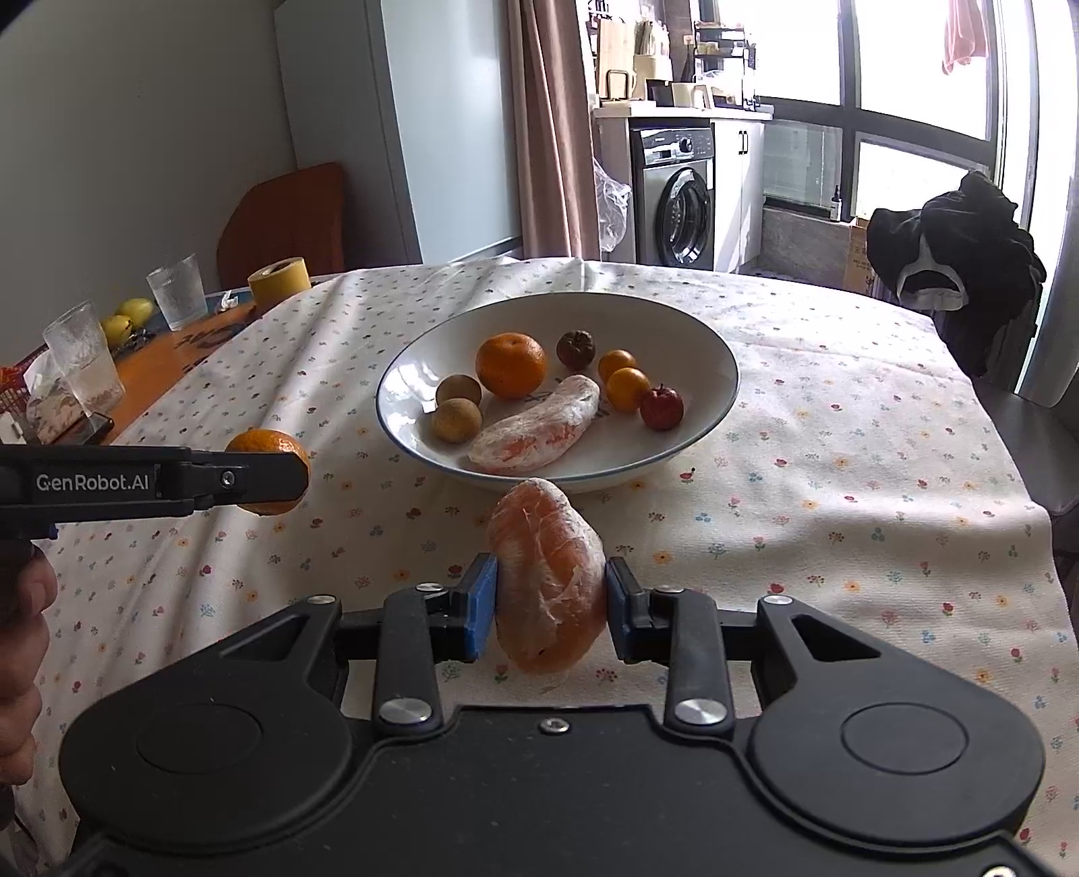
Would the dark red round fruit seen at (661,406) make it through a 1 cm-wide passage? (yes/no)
No
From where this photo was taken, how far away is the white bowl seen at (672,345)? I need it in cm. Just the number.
32.0
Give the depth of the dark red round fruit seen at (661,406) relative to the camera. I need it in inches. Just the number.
10.8
